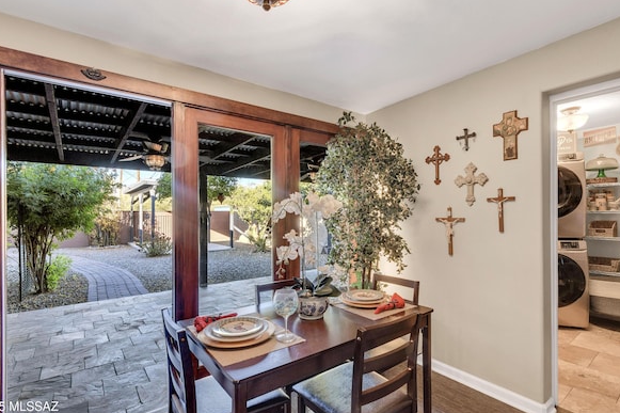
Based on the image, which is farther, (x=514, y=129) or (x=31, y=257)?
(x=31, y=257)

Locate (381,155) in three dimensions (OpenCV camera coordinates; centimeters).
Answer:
(63, -46, 261)

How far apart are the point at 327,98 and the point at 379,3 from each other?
4.59ft

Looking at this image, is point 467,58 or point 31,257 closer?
point 467,58

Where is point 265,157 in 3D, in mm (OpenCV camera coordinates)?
(-431, -474, 2819)

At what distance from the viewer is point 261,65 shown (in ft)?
7.47

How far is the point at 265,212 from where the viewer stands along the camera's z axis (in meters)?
2.80

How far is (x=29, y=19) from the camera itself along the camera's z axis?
1701mm

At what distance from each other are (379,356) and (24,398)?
2794mm

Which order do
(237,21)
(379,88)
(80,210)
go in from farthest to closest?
(80,210) > (379,88) > (237,21)

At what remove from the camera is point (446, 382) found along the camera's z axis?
253 cm

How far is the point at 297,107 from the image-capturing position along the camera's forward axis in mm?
2886

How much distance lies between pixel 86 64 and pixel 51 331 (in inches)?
124

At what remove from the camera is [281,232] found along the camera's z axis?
2796 mm

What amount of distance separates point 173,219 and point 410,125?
7.71 ft

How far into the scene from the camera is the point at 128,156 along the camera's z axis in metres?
3.99

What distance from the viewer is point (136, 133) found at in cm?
314

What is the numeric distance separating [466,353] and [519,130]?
183 cm

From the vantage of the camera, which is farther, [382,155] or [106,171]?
[106,171]

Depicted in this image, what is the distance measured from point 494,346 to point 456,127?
5.91ft

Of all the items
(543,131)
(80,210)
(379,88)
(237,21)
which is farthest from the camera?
(80,210)

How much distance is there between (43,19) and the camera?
1705 mm

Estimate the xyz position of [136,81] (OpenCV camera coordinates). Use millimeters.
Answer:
(-1210, -870, 2026)
